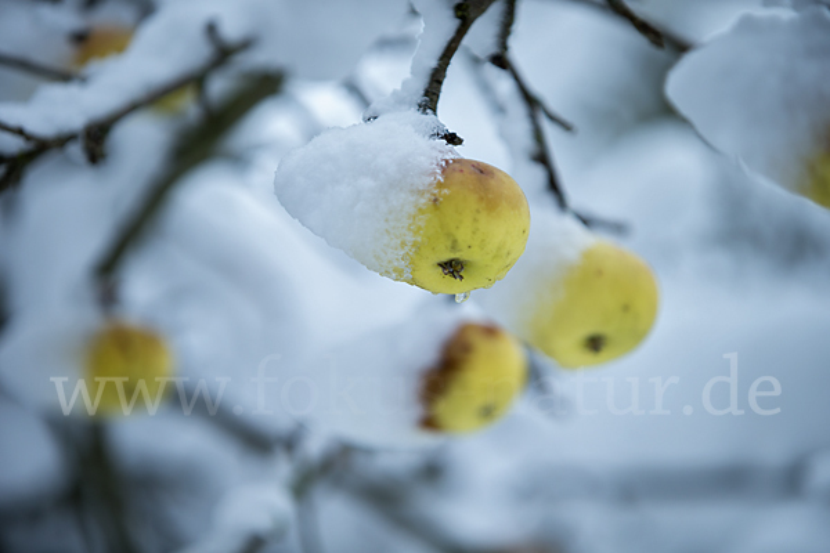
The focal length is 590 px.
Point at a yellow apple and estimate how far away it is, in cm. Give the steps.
Position in the image: (468, 230)
Edge pixels: (430, 291), (502, 172)
Size in pixels = √((502 - 430)² + (291 - 172)²) = 139 px
True size ≈ 6.8 cm
Depth = focal length × true size / size in pixels = 590 × 6.8 / 139 = 28.9 cm
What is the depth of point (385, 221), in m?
0.290
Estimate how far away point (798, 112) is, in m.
0.408
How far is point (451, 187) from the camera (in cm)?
28.7
